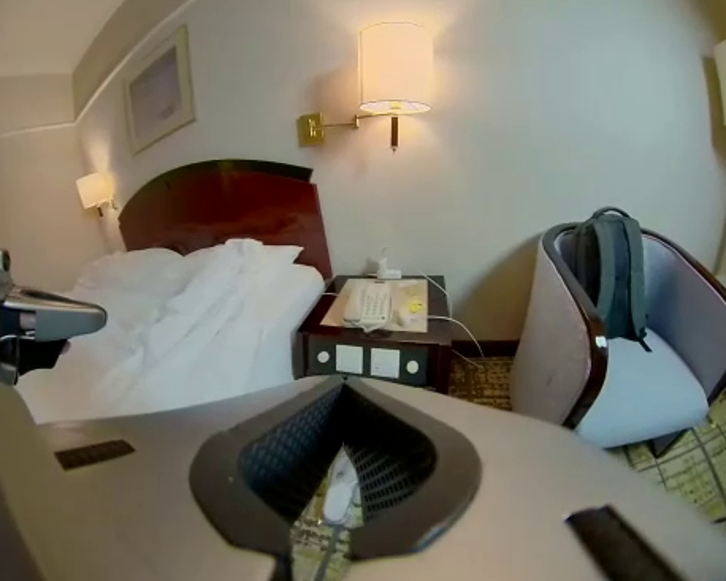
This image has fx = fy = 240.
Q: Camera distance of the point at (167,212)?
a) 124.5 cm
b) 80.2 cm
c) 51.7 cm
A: a
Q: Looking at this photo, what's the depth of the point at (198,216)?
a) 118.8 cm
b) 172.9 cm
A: a
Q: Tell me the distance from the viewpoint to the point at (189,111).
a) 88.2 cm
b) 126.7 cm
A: a
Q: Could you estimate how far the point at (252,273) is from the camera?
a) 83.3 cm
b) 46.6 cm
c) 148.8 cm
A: a
